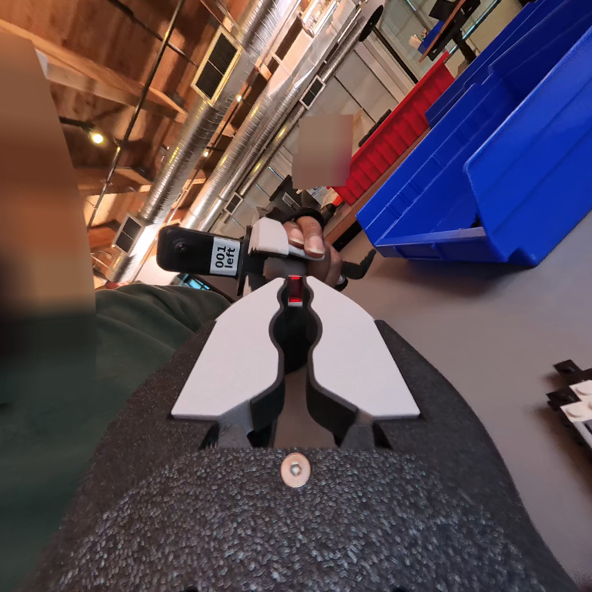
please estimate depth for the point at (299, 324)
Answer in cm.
About 40.6 centimetres.
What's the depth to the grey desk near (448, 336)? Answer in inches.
About 8.3 inches.
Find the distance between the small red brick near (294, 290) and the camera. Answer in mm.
About 133 millimetres.
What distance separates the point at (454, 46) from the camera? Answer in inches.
About 160.9 inches.
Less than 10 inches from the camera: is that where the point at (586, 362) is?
Yes.
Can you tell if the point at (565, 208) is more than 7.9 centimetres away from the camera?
Yes.
